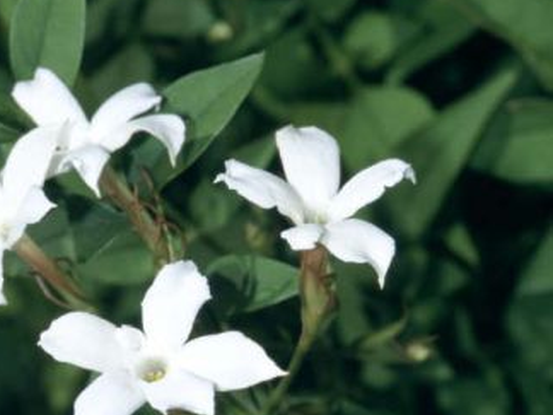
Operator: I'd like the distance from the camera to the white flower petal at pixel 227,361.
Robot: 33.4 cm
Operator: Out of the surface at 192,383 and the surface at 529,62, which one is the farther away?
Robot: the surface at 529,62
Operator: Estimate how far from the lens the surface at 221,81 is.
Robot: 35.9 cm
